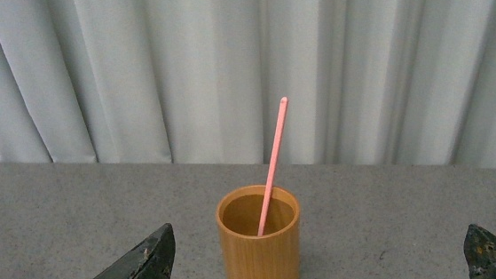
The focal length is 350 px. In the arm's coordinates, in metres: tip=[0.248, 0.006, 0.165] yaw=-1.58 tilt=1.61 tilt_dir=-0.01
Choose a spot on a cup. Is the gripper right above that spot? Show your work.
Cup: at (261, 263)
Where the gripper would land: below the image
Error right in the image: about -0.036 m
Error up in the image: about 0.166 m
Image right, in the arm's axes = (cos(yaw), sin(yaw)) = (cos(-1.58), sin(-1.58)) = (-0.009, -1.000)
Image up, in the arm's axes = (-sin(yaw), cos(yaw)) = (1.000, -0.009)
Move = error right * image right + error up * image up = -0.036 * (-0.009, -1.000) + 0.166 * (1.000, -0.009) = (0.166, 0.035) m
Target = tip + move = (0.248, 0.006) + (0.166, 0.035) = (0.414, 0.041) m
Distance to move = sqrt(0.166^2 + 0.035^2) = 0.170 m
Lined up (within 0.02 m)? 0.170 >= 0.02, so no
